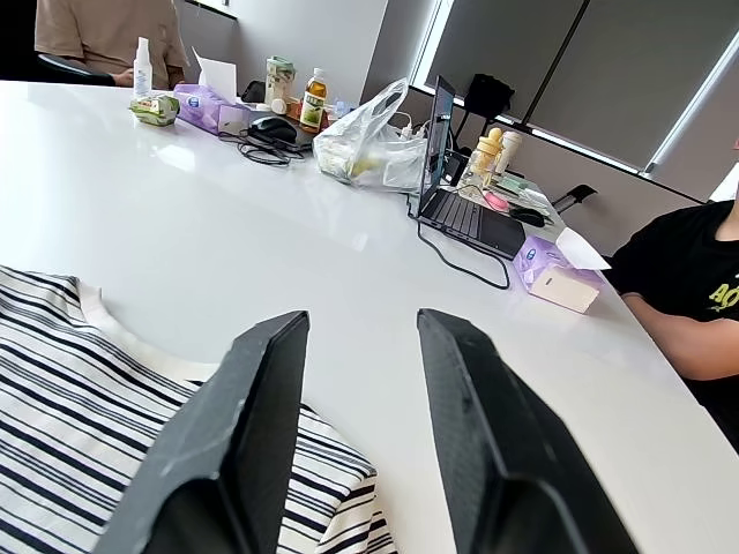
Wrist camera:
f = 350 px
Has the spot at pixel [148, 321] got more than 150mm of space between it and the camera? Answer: Yes.
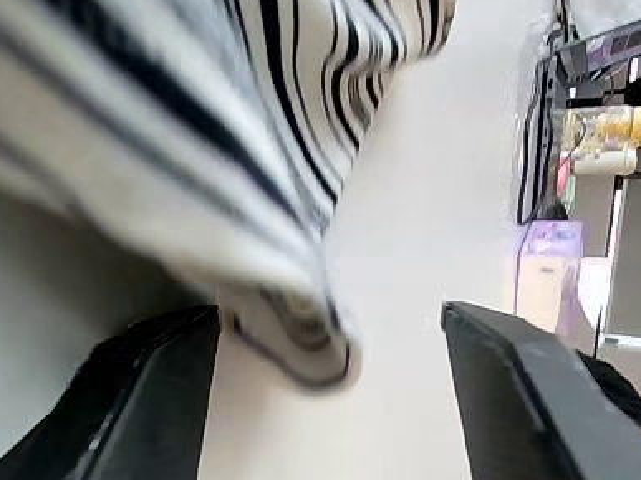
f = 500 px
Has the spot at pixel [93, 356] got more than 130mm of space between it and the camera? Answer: No.
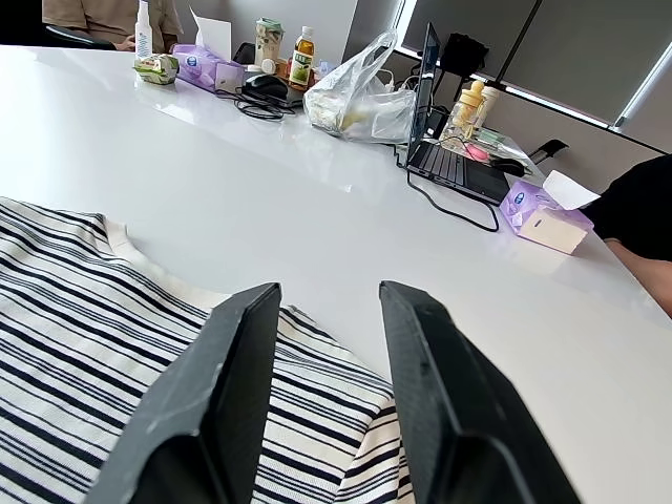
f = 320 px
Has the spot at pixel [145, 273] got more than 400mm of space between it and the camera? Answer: No.
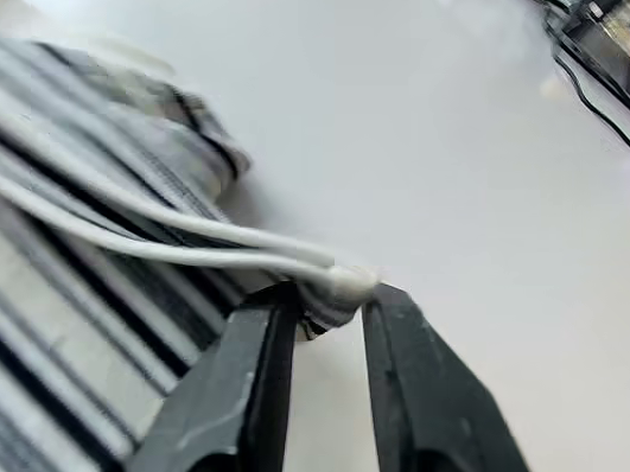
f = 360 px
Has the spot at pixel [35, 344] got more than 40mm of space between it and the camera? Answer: Yes.
